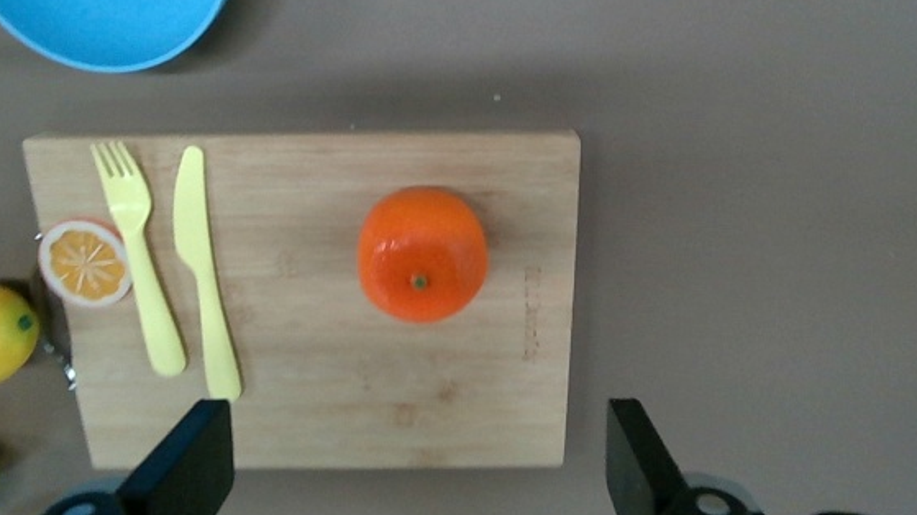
Moving the wooden cutting board @ column 351, row 386 over to the yellow knife @ column 191, row 227 requires a horizontal shift in the frame to the left.
Horizontally in the image, the orange @ column 420, row 243 is, relative to the yellow knife @ column 191, row 227, to the right.
The way the wooden cutting board @ column 351, row 386 must go, vertically in the frame, to land at the yellow knife @ column 191, row 227 is up.
Toward the orange @ column 420, row 243, the wooden cutting board @ column 351, row 386 must move in the image in this vertical direction: up.
